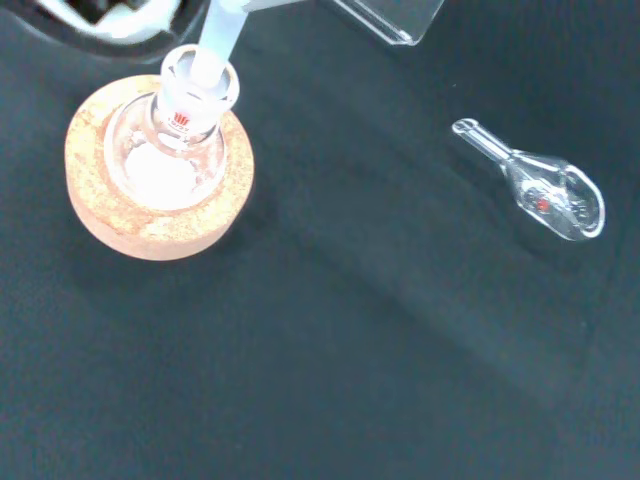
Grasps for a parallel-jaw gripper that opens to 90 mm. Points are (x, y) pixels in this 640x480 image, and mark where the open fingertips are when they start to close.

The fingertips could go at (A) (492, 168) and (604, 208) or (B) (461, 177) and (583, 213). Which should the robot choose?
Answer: A

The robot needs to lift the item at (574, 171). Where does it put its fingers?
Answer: [[495, 149], [605, 229]]

